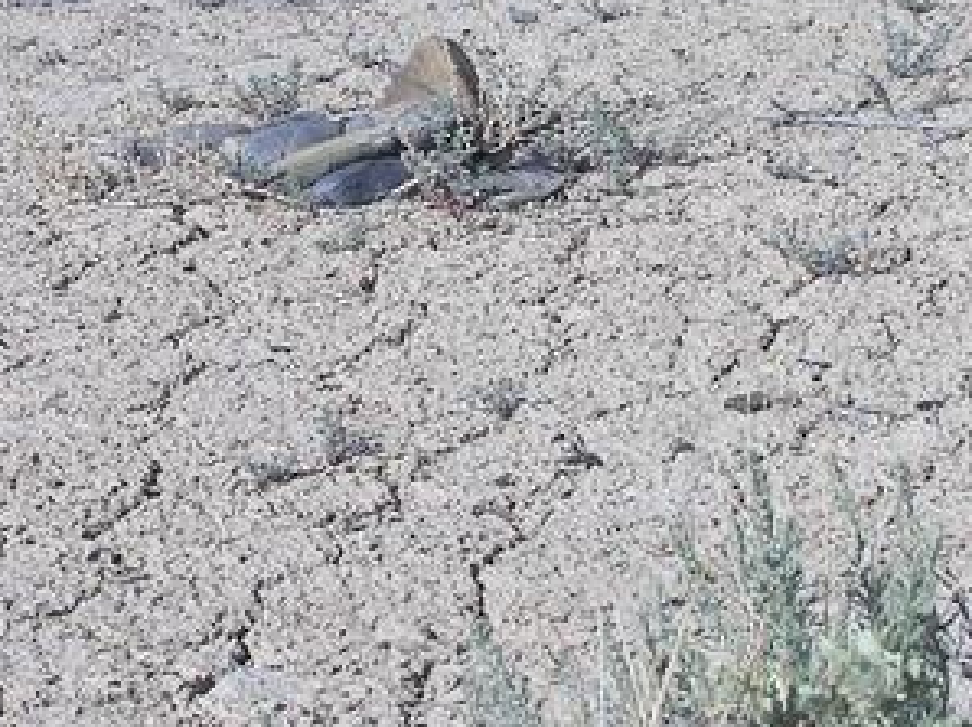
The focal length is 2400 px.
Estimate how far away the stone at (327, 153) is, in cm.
520.7
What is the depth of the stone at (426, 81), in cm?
543.4
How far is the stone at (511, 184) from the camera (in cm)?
518.8
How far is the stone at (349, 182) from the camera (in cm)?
517.6
